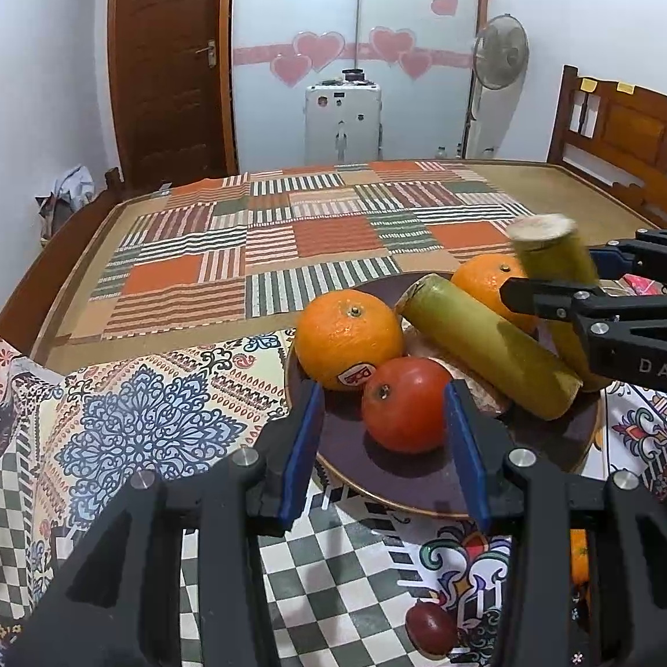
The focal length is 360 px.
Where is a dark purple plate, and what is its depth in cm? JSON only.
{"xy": [421, 484], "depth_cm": 15.7}
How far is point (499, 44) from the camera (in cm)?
134.8
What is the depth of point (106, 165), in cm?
187.4
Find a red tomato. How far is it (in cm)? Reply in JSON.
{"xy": [402, 400], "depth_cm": 15.4}
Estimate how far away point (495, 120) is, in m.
1.842
